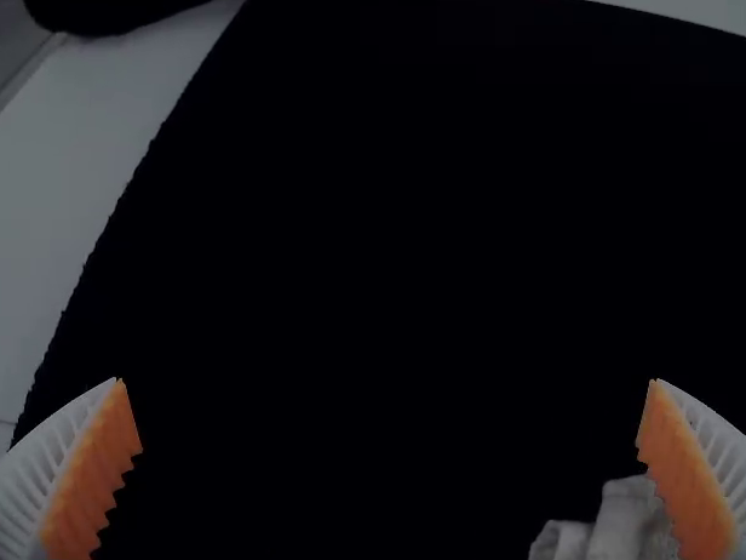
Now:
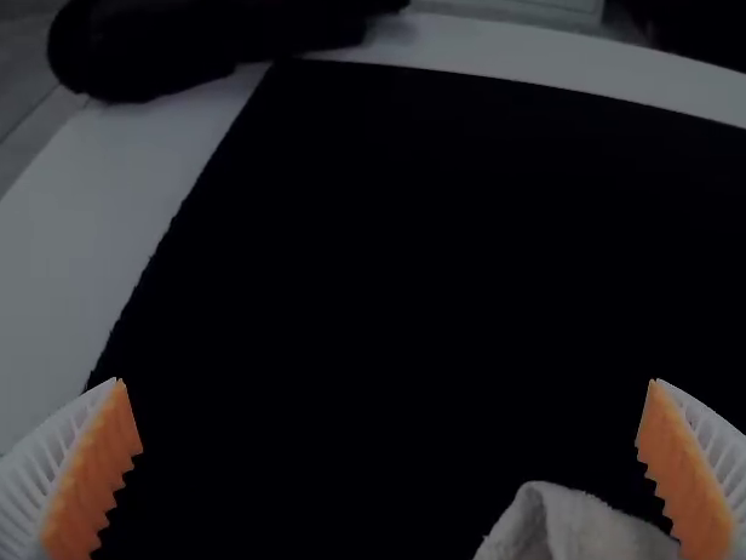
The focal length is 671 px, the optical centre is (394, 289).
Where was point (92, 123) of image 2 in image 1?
[70, 60]
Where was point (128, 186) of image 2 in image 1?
[105, 118]
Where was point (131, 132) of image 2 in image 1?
[109, 65]
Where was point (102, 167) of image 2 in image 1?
[78, 103]
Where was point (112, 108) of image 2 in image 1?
[89, 44]
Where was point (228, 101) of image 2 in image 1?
[209, 26]
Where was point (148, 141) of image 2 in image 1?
[126, 72]
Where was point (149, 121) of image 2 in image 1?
[128, 53]
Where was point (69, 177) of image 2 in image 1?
[45, 116]
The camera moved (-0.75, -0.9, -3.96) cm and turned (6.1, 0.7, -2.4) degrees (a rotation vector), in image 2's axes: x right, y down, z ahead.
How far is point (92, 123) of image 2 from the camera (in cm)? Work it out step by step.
Match in image 1: (70, 60)
Lens distortion: too large to triangulate
Estimated depth ~ 62.4 cm
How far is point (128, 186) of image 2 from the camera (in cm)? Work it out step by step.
Match in image 1: (105, 118)
Lens distortion: too large to triangulate
Estimated depth ~ 53.7 cm
